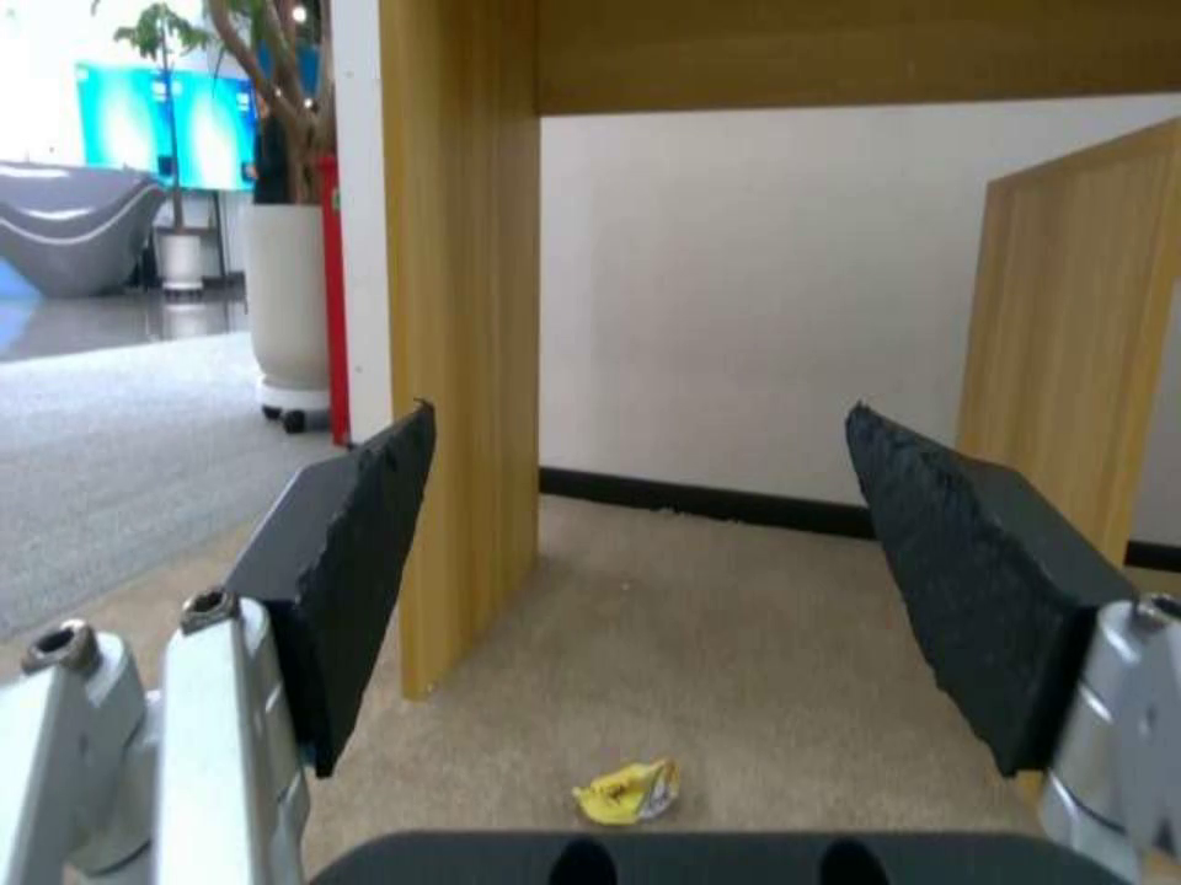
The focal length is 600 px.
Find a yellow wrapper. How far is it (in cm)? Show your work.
Position in the image: (628, 790)
Edge pixels: (583, 815), (679, 774)
Span in the image = √((679 - 583)² + (815 - 774)²) = 104 px
True span ≈ 11.1 cm
Depth = focal length · true span / span in the image = 600 · 11.1 / 104 = 64.0 cm
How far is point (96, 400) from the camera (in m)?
2.133
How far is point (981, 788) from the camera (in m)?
0.670
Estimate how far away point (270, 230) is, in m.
1.731
